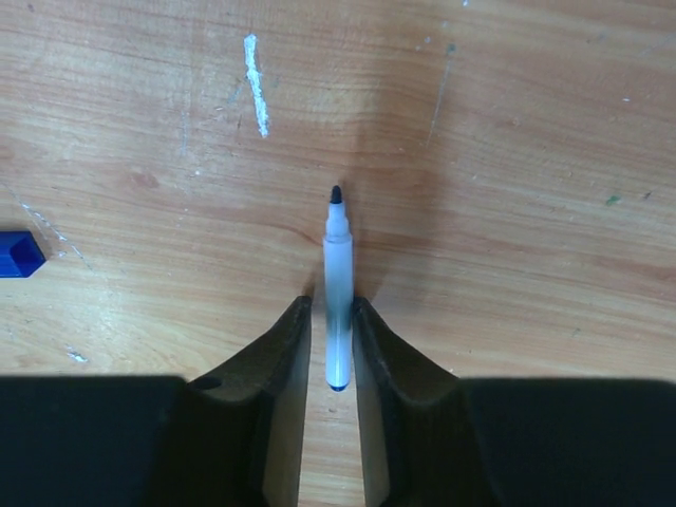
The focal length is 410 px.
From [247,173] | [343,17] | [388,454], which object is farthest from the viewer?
[247,173]

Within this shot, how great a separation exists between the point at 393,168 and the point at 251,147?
0.137 ft

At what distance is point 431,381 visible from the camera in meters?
0.075

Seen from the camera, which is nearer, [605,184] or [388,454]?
[388,454]

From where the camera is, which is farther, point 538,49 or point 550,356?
point 550,356

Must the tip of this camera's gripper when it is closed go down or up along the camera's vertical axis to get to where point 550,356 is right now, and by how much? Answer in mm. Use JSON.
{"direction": "down", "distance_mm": 21}

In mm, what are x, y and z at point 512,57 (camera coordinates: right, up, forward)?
(44, 48, 102)

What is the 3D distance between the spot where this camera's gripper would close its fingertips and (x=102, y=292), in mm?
82

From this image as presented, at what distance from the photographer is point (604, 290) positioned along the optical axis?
139 millimetres

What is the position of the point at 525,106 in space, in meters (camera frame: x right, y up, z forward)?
(0.050, 0.038, 0.108)

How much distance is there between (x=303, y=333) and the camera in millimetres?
126

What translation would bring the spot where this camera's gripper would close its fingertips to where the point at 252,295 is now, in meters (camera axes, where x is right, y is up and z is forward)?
(-0.024, 0.003, 0.002)

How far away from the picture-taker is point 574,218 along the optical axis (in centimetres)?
12.5

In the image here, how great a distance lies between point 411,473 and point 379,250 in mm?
83

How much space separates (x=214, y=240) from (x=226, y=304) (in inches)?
1.12

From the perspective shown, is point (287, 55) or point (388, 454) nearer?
point (388, 454)

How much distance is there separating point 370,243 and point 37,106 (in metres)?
0.106

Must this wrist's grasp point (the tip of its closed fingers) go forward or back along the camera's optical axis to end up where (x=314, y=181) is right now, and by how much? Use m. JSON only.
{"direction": "back", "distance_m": 0.025}

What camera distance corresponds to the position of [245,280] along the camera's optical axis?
14.7 centimetres

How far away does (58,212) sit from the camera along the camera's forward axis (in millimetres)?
136

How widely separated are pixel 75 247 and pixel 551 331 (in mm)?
175

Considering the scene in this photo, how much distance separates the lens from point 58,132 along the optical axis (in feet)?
0.396

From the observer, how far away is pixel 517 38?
3.91 inches

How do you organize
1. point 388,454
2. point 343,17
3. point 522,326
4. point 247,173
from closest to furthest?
point 388,454
point 343,17
point 247,173
point 522,326

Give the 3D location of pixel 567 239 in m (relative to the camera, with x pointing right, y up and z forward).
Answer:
(0.074, 0.004, 0.129)

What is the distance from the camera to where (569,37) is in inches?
3.87

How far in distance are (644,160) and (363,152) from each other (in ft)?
0.258
